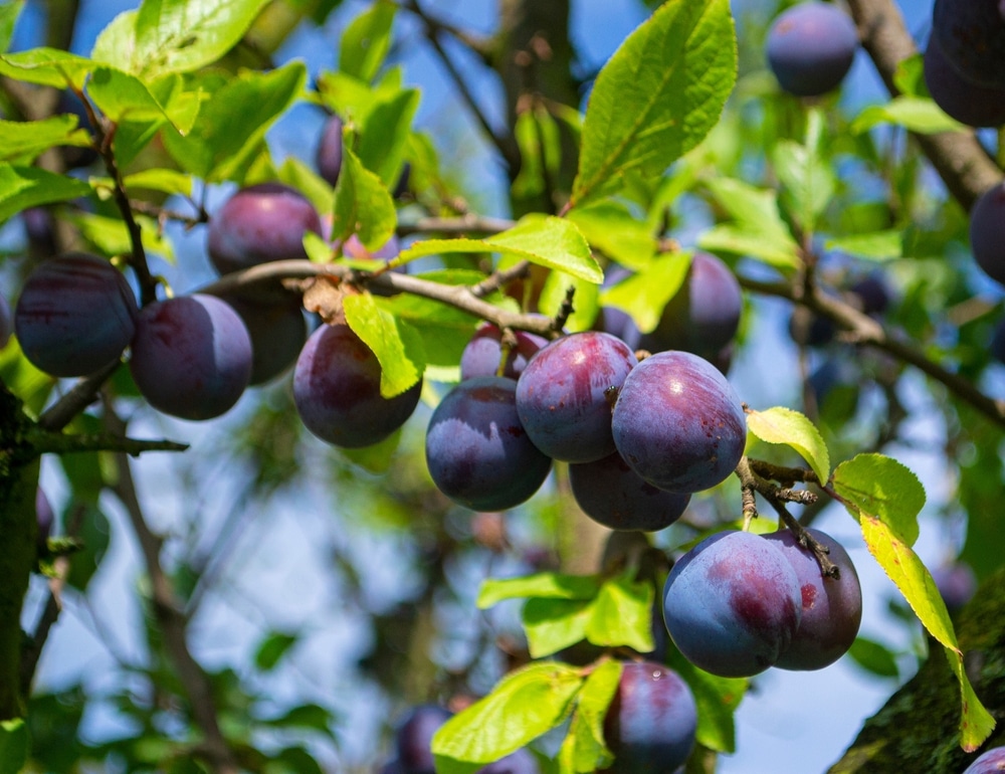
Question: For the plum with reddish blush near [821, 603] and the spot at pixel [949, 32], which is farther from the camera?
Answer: the spot at pixel [949, 32]

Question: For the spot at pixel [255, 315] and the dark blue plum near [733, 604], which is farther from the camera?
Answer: the spot at pixel [255, 315]

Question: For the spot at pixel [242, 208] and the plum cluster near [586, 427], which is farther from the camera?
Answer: the spot at pixel [242, 208]

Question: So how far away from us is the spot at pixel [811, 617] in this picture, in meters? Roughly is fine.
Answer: about 0.43m

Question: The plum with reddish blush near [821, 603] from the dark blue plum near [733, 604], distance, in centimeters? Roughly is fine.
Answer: about 3cm

